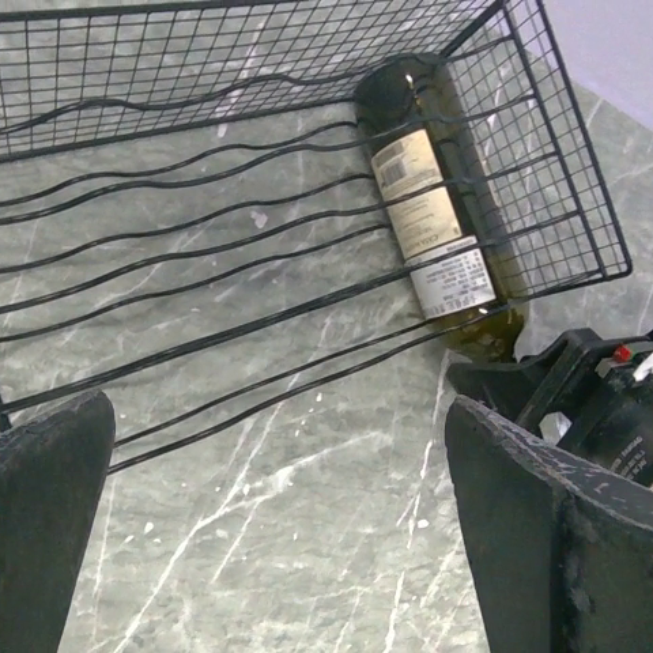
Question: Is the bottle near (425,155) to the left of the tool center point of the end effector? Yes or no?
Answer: no

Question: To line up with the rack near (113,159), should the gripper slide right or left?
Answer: left

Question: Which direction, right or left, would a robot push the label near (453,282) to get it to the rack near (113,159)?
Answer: left

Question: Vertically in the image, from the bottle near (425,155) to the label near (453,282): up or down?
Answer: down

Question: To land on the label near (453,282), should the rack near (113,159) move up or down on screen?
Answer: down

